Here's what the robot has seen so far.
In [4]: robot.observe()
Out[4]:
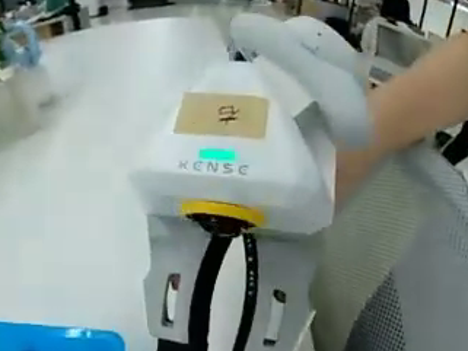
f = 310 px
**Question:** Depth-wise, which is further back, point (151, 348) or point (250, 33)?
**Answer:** point (151, 348)

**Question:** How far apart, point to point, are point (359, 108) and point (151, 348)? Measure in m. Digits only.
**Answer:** 0.232

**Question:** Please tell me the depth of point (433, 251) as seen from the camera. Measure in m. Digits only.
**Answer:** 0.223

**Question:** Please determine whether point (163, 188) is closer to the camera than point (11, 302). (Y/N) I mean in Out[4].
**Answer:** Y.

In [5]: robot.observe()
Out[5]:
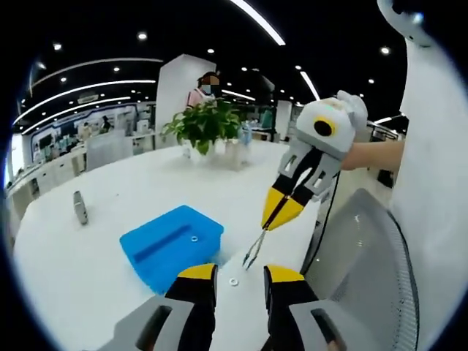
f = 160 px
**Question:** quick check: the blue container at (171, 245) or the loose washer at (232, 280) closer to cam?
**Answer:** loose washer

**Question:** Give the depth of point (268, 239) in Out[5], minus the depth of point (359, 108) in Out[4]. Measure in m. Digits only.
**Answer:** 0.241

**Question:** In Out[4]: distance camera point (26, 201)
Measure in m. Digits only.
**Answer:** 0.343

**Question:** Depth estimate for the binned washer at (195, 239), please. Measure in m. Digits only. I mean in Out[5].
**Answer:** 0.300

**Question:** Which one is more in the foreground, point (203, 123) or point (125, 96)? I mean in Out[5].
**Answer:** point (203, 123)

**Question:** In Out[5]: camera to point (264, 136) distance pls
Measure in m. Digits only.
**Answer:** 2.440

